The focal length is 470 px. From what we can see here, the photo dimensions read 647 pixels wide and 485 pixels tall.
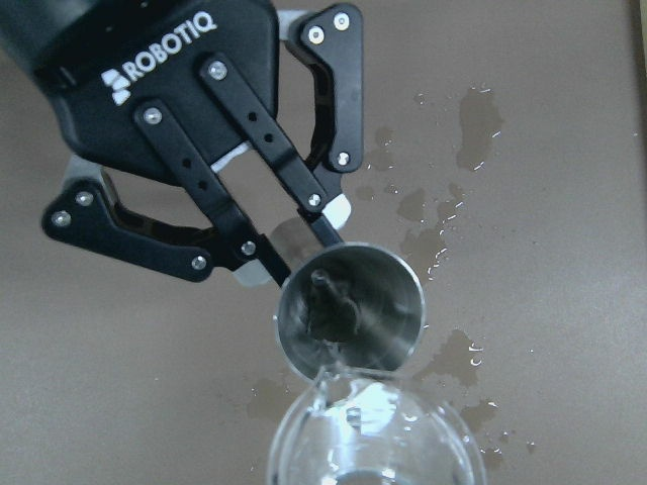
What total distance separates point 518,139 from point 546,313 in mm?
133

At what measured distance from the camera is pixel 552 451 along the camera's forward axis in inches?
14.05

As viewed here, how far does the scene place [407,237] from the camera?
1.137 feet

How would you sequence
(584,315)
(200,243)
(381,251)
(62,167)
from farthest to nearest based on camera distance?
(584,315) → (62,167) → (200,243) → (381,251)

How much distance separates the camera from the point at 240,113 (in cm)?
16.8

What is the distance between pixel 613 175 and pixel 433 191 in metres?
0.139

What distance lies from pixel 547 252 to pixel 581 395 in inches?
4.48

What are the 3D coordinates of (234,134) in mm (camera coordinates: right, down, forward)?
(-34, -39, 173)

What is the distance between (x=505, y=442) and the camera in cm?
35.5

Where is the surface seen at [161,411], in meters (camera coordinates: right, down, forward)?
(-0.119, 0.125, 0.341)

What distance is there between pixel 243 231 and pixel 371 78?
20.6 cm

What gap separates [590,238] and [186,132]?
31.5 cm

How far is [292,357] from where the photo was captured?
15.4 cm

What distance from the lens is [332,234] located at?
0.199 meters

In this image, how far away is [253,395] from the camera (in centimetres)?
34.4

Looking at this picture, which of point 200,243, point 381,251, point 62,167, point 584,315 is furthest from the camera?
point 584,315

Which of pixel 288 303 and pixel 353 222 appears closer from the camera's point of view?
pixel 288 303

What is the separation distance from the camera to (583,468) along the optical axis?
1.176ft

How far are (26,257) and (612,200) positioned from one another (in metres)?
0.433

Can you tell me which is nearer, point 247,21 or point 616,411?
point 247,21

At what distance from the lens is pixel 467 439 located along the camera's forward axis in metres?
0.350

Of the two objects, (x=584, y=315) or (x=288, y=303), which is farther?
(x=584, y=315)

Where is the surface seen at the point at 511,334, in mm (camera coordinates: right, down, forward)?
(140, 71, 353)
